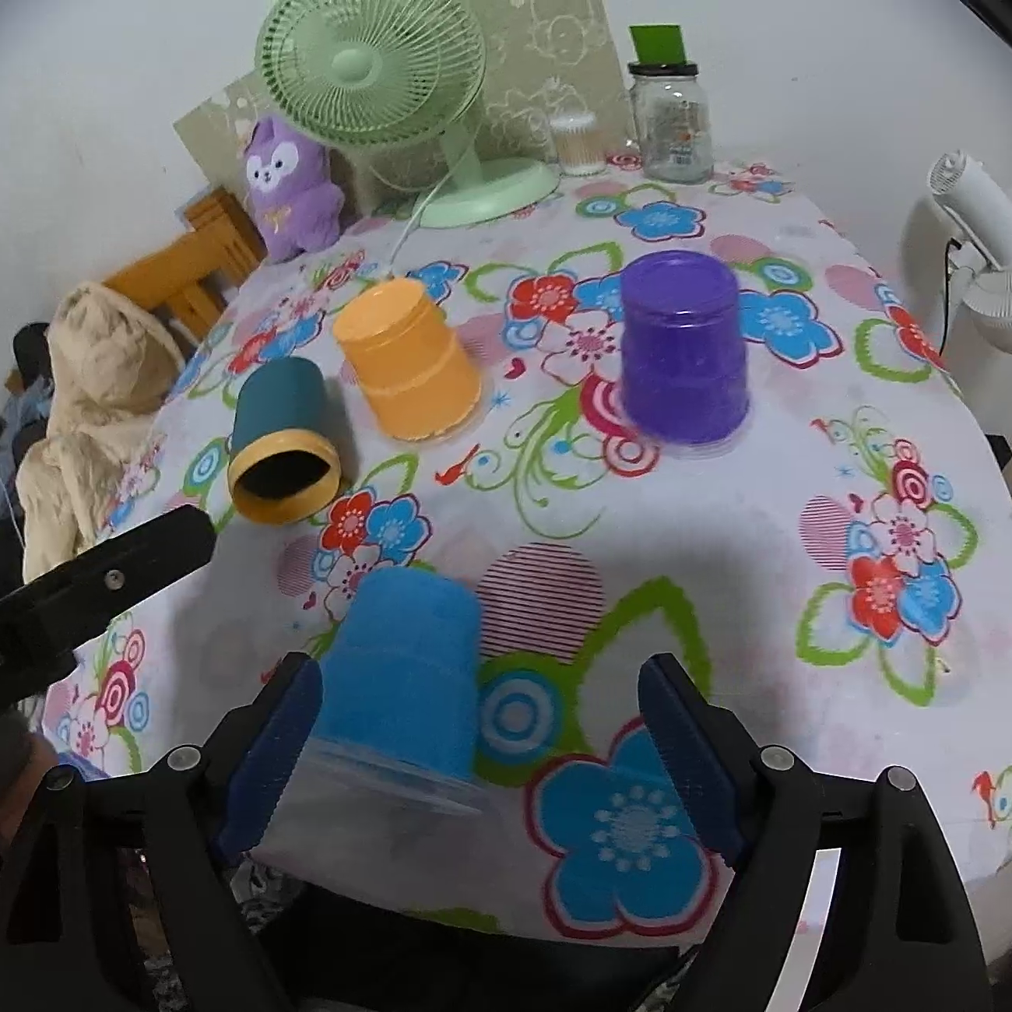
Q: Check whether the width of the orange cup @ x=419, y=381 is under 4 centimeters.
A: no
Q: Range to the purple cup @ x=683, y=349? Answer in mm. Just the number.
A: 172
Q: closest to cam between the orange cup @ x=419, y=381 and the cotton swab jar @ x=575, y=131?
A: orange cup
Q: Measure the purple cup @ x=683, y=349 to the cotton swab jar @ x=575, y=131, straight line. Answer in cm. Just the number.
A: 42.9
